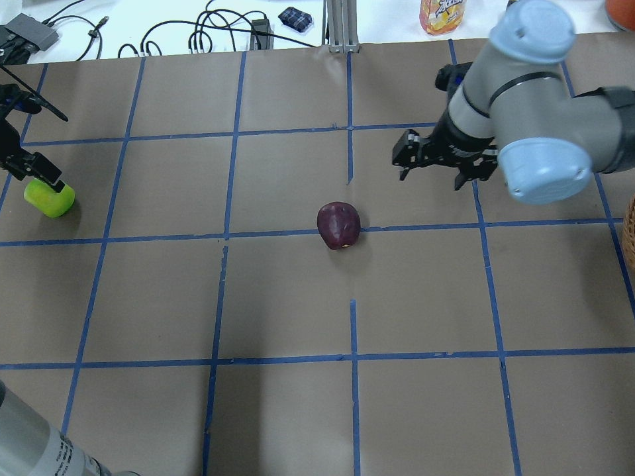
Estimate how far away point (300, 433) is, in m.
0.741
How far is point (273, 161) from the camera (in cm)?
95.7
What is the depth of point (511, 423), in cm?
73.3
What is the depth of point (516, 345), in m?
0.778
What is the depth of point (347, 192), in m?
0.917
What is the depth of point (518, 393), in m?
0.747
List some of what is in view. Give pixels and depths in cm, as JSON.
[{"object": "dark red apple", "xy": [338, 223], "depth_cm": 81.6}, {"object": "green apple", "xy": [40, 195], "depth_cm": 86.6}, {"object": "dark blue checkered pouch", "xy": [293, 18], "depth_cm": 120.8}, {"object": "orange drink bottle", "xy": [436, 16], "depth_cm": 113.6}, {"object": "aluminium frame post", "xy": [343, 36], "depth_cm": 102.3}, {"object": "orange round container", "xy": [626, 14], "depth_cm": 111.3}]
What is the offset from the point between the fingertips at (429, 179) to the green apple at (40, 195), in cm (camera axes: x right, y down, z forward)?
-70.6, 1.5, 12.4
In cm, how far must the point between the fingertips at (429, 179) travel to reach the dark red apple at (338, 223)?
17.8
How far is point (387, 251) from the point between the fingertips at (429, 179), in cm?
17.9
